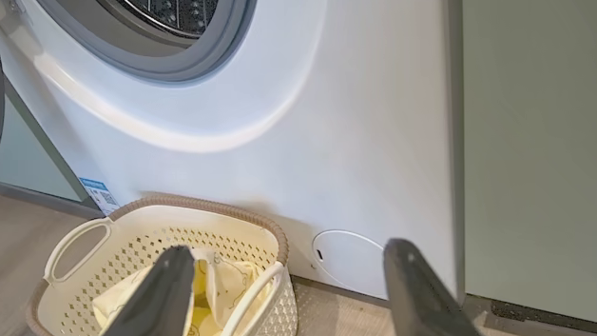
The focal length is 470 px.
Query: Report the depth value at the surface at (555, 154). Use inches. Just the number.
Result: 13.1
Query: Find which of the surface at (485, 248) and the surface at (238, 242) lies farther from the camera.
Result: surface at (238, 242)
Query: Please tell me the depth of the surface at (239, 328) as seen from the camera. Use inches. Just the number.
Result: 17.7
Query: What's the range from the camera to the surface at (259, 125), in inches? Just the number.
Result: 18.6
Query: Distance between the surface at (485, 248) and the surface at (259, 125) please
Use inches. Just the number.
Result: 9.7
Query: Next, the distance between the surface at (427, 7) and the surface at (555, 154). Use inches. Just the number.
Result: 5.5
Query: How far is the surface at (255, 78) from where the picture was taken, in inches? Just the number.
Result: 17.6
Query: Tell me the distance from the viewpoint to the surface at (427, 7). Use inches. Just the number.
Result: 12.3
